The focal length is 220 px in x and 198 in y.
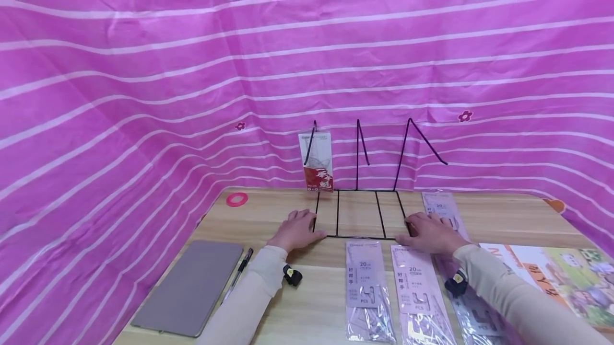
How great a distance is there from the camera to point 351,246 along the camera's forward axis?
552 millimetres

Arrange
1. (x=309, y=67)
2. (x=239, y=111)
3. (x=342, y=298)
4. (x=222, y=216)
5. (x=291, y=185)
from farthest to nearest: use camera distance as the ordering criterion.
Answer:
(x=291, y=185)
(x=222, y=216)
(x=239, y=111)
(x=309, y=67)
(x=342, y=298)

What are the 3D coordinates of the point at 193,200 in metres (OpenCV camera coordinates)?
(-0.334, 0.088, 0.635)

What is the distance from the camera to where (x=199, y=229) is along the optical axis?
2.052 ft

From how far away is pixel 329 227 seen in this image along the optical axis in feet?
2.029

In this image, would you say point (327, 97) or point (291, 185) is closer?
point (327, 97)

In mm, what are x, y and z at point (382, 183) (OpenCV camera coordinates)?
(231, 41, 718)

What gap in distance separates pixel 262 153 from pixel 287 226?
274 mm

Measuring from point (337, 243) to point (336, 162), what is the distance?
26.6 cm

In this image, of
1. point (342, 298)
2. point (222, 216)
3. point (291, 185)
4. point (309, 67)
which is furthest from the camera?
point (291, 185)

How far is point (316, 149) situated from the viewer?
23.28 inches

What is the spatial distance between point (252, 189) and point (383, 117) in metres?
0.489

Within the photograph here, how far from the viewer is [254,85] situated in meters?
0.537

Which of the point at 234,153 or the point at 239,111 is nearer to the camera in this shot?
the point at 239,111

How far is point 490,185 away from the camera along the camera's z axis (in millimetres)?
666

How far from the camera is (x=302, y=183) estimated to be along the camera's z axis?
746 mm

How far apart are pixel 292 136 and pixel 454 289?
51.2 centimetres

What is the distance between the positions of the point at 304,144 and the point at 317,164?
0.077 metres

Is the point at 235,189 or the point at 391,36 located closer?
the point at 391,36

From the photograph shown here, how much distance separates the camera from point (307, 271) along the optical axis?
507 mm

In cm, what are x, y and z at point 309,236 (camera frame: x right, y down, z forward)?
(-0.2, 17.3, 54.0)

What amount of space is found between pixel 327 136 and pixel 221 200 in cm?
43.2

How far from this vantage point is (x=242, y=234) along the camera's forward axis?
23.95 inches
